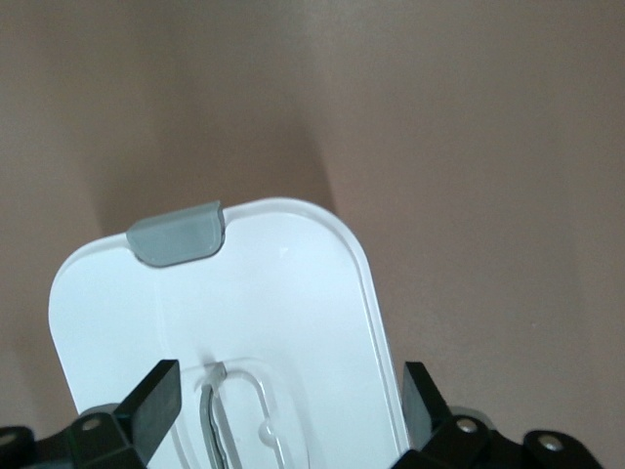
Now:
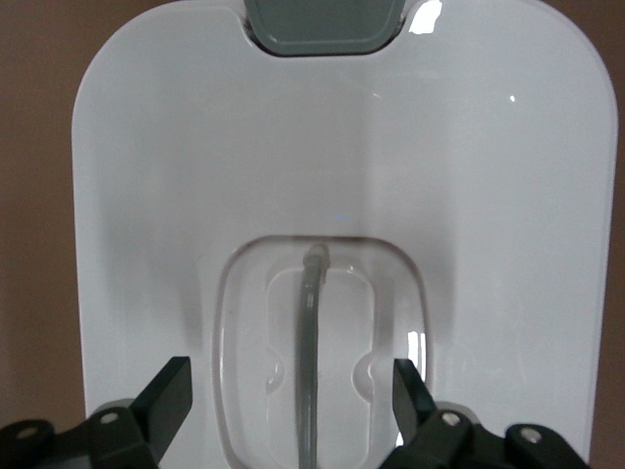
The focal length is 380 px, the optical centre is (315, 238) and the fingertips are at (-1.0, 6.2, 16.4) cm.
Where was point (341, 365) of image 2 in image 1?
[250, 431]
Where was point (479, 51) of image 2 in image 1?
[270, 242]
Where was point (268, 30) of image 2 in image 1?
[149, 257]
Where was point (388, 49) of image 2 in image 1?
[221, 252]
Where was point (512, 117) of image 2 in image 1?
[304, 274]
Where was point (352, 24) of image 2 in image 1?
[195, 245]
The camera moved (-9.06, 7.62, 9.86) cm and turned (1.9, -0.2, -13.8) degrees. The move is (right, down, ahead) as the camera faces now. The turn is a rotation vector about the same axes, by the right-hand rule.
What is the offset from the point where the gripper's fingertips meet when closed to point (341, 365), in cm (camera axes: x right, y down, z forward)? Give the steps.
Match in image 1: (250, 431)
Lens distortion: small
With the camera's turn undone = (250, 431) rotated by (-1.9, 0.2, 13.8) degrees = (204, 425)
Parallax in x = 204 - 341 = -137 px
Pixels from centre = 204 - 315 = -111 px
Depth = (focal length * move right - pixels from centre * move ahead) / parallax = (380 * (-9.06) - (-111) * 9.86) / (-137) = (-3442.8 - (-1094.46)) / (-137) = -2348.34 / (-137) = 17.1 cm
Right of the camera = (x - centre x) * depth / focal length = (341 - 315) * 17.1 / 380 = 1.2 cm
Down from the camera = (y - centre y) * depth / focal length = (365 - 238) * 17.1 / 380 = 5.7 cm
Offset = (right, down, depth) - fingertips = (1.2, 5.7, 17.1) - (-1.0, 6.2, 16.4) = (2.2, -0.5, 0.7) cm
Is that point where the fingertips would close? maybe
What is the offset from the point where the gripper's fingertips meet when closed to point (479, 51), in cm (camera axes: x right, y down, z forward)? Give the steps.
Match in image 1: (270, 242)
Lens distortion: small
With the camera's turn undone = (270, 242) rotated by (-1.9, 0.2, 13.8) degrees = (270, 244)
Parallax in x = 270 - 479 = -209 px
Pixels from centre = 270 - 315 = -45 px
Depth = (focal length * move right - pixels from centre * move ahead) / parallax = (380 * (-9.06) - (-45) * 9.86) / (-209) = (-3442.8 - (-443.7)) / (-209) = -2999.1 / (-209) = 14.3 cm
Right of the camera = (x - centre x) * depth / focal length = (479 - 315) * 14.3 / 380 = 6.2 cm
Down from the camera = (y - centre y) * depth / focal length = (51 - 238) * 14.3 / 380 = -7.0 cm
Offset = (right, down, depth) - fingertips = (6.2, -7.0, 14.3) - (-1.0, 6.2, 16.4) = (7.2, -13.2, -2.1) cm
Is that point where the fingertips would close? no
